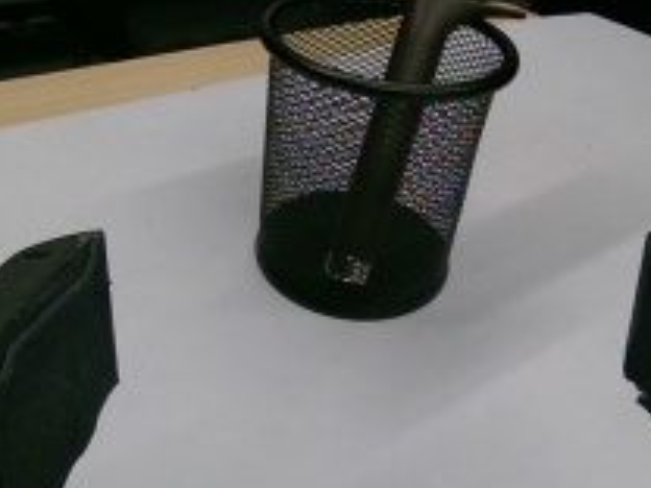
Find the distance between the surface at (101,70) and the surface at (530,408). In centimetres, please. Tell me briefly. Measured in 3D, the distance from the surface at (101,70) to the surface at (530,408) is 36.3 centimetres.
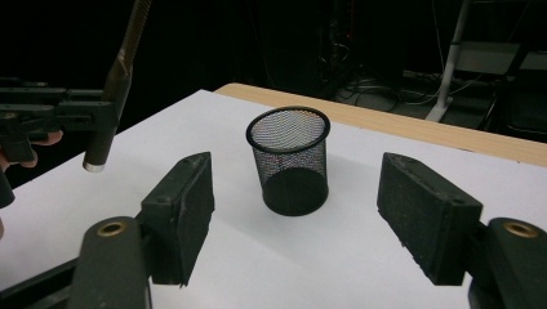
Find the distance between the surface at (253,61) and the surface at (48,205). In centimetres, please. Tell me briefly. Measured in 3D, the distance from the surface at (253,61) to the surface at (48,205) is 136.4 centimetres.
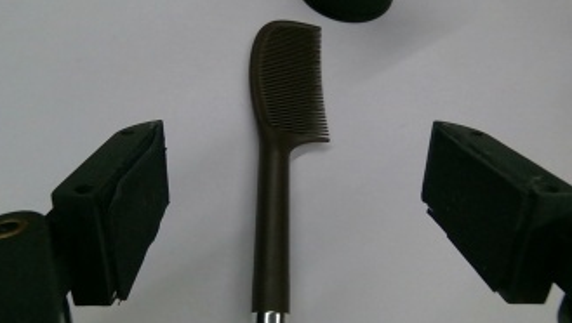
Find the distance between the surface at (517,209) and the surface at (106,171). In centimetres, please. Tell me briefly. Measured in 3D, the distance from the surface at (517,209) to the surface at (106,171) is 8.3 centimetres.
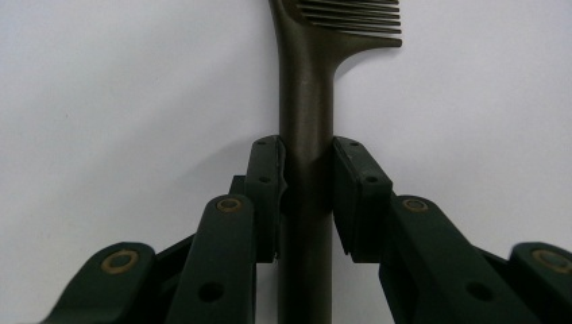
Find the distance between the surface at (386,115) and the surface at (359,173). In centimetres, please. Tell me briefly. Measured in 3D, the distance from the surface at (386,115) to the surface at (359,173) is 4.4 centimetres.
